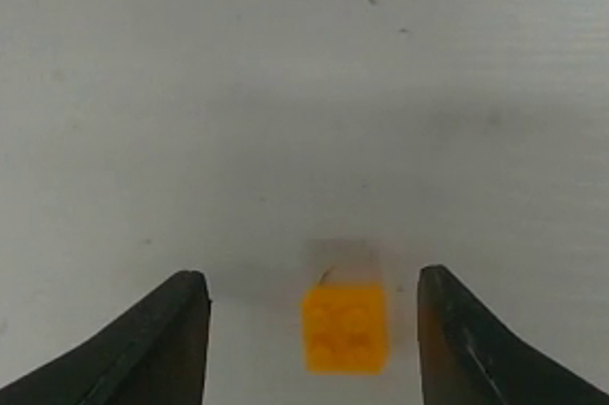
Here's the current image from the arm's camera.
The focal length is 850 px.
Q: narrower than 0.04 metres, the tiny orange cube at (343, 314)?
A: yes
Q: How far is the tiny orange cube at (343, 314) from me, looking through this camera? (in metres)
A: 0.172 metres
